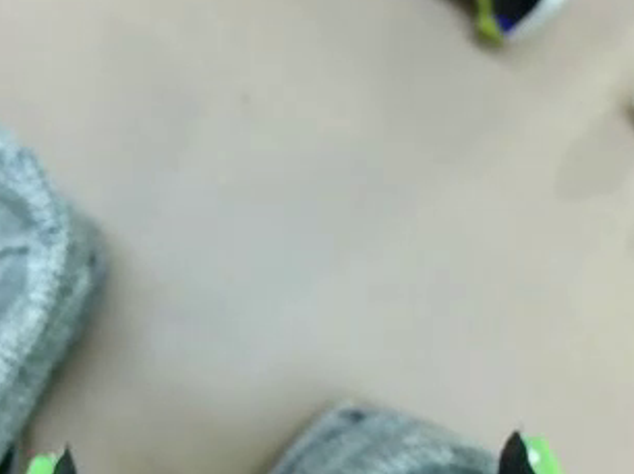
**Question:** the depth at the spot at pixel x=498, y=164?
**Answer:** 11.0 in from the camera.

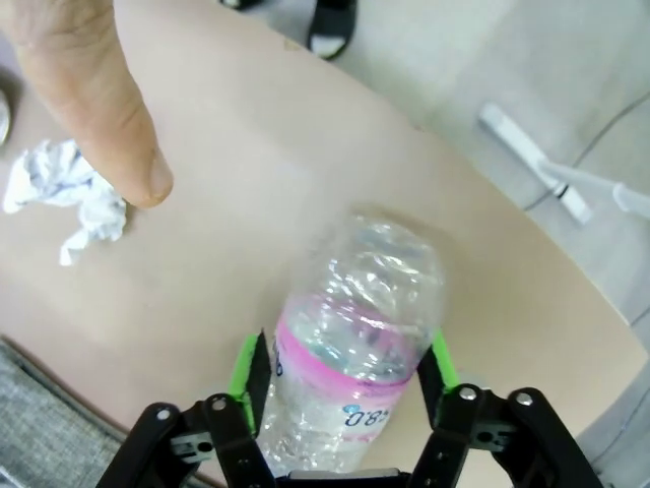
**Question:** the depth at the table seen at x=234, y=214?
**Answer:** 6.2 in from the camera.

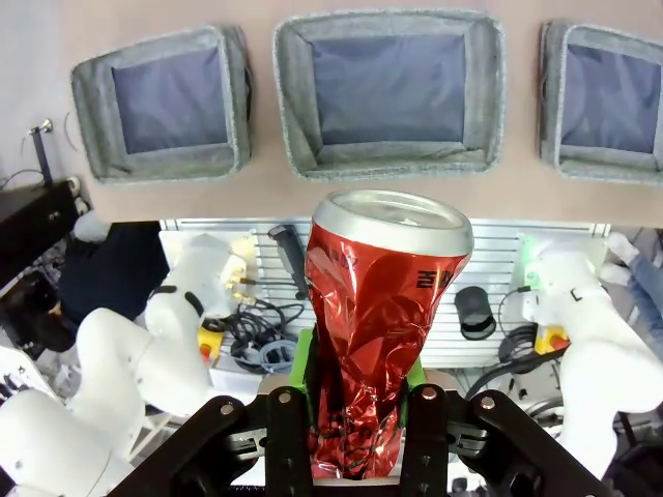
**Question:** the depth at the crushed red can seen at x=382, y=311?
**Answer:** 4.0 in from the camera.

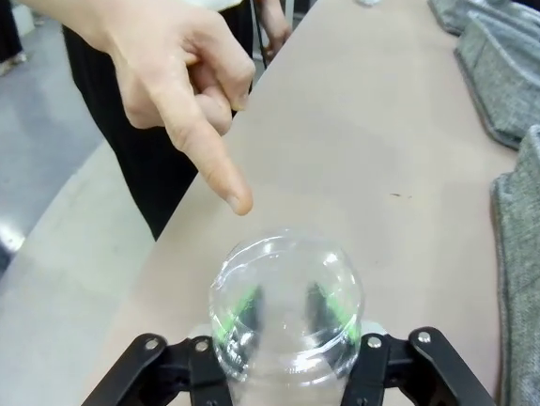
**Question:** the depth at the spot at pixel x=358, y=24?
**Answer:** 21.0 in from the camera.

